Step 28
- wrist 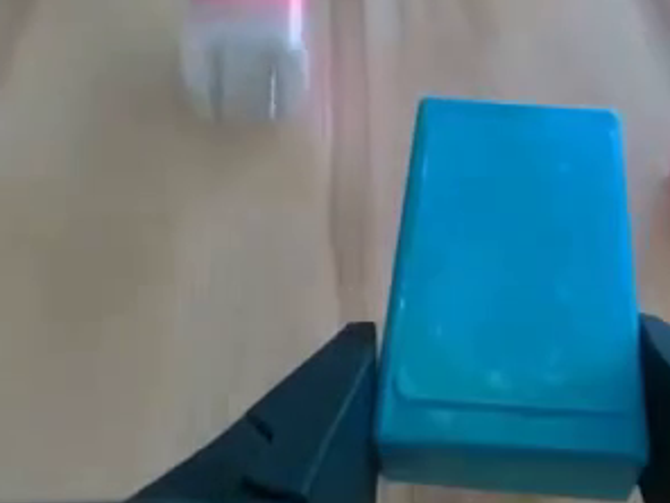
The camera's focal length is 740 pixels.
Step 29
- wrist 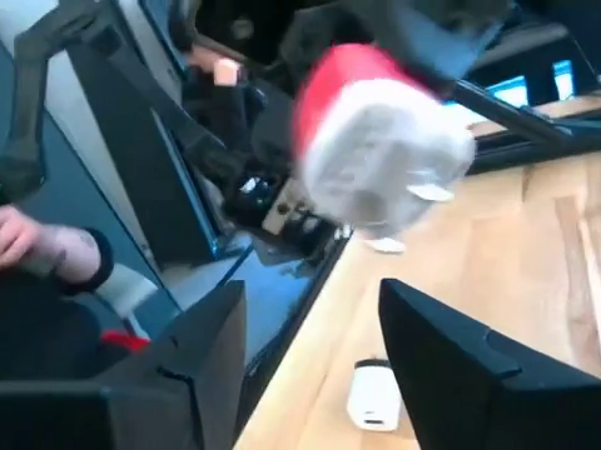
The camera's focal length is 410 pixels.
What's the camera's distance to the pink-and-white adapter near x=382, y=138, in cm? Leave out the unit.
7.8

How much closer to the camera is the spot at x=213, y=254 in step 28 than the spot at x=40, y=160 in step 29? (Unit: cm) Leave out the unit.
32.4

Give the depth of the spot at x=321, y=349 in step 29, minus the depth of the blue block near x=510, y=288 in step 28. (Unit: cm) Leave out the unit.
25.4

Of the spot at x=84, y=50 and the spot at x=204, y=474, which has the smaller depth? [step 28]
spot at x=204, y=474

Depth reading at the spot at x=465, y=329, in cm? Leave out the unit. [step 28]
9.2

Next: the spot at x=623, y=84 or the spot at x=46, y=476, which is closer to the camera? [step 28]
spot at x=46, y=476

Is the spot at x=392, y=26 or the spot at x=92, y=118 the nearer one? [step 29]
spot at x=392, y=26

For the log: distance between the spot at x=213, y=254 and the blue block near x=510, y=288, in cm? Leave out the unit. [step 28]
8.7

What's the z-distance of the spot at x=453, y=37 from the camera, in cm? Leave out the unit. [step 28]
21.1

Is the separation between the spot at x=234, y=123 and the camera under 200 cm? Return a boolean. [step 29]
true

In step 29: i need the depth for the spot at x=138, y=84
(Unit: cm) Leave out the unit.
58.2

